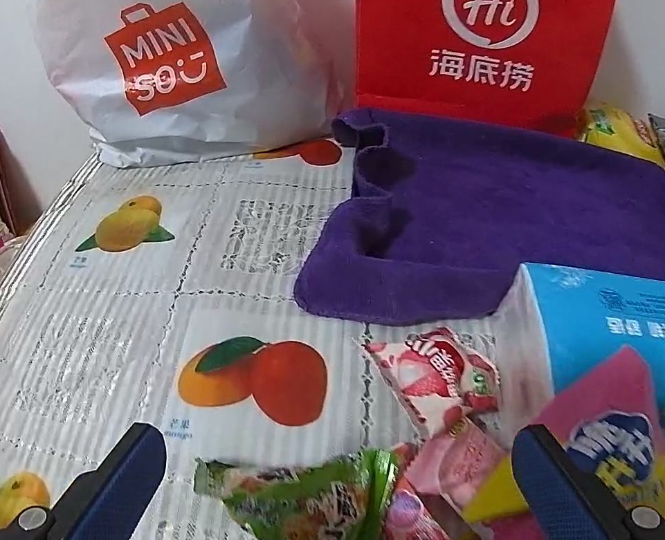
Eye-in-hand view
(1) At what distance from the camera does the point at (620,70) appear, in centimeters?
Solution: approx. 40.5 centimeters
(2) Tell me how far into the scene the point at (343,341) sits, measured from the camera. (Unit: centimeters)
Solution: approx. 24.2 centimeters
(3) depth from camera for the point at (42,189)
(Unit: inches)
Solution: approx. 23.4 inches
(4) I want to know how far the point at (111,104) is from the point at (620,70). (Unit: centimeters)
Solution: approx. 57.4 centimeters
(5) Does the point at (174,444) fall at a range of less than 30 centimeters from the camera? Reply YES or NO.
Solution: YES
